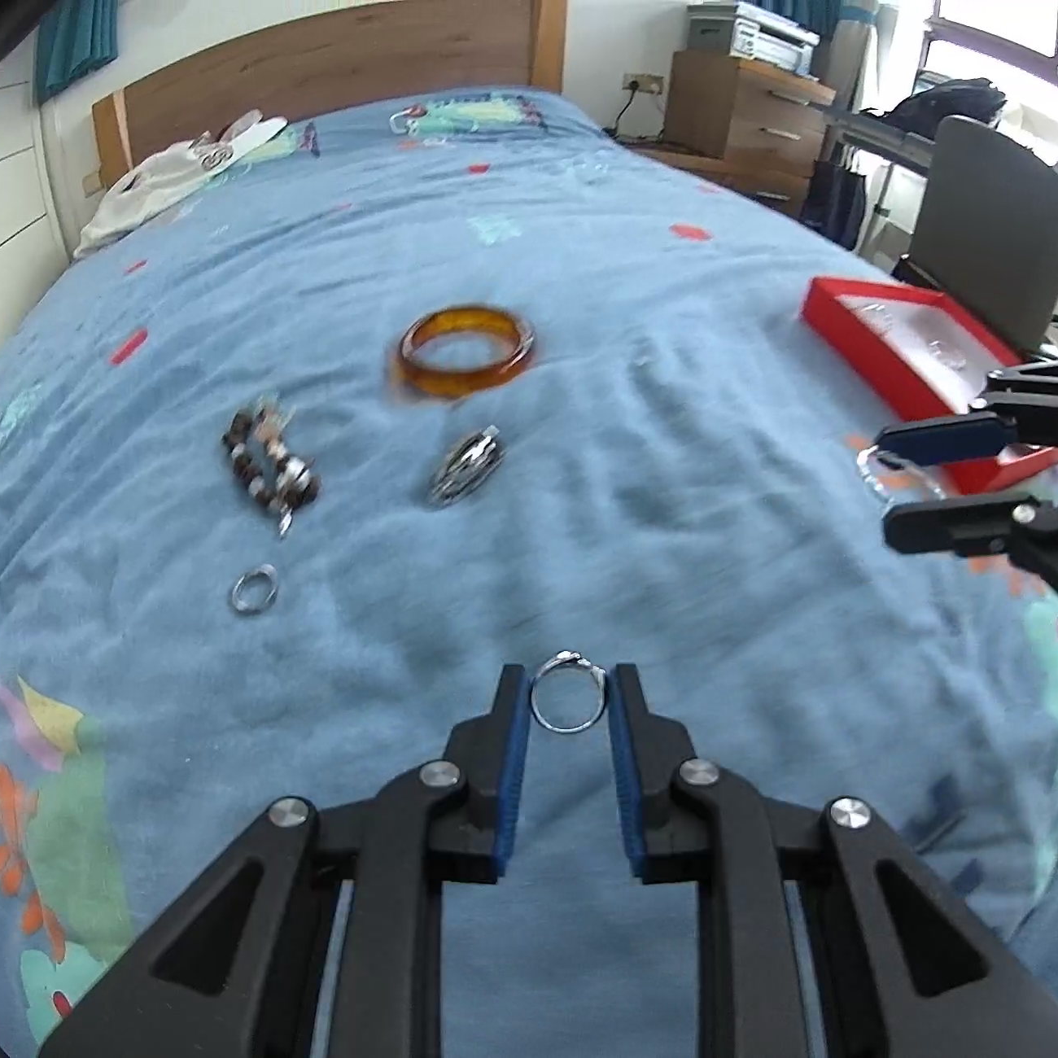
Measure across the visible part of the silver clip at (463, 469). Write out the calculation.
Real size: about 4.1 cm
Edge pixels: (429, 500), (499, 438)
Size in pixels = sqrt((499 - 429)^2 + (500 - 438)^2) = 94 px
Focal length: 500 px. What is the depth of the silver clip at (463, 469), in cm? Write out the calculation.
Distance = focal length * real size / size in pixels = 500 * 4.1 / 94 = 21.8 cm
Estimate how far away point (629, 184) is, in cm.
57.3
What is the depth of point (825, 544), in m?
0.197
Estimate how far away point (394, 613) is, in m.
0.174
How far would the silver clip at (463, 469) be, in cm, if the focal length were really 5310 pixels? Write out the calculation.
Distance = focal length * real size / size in pixels = 5310 * 4.1 / 94 = 231.6 cm
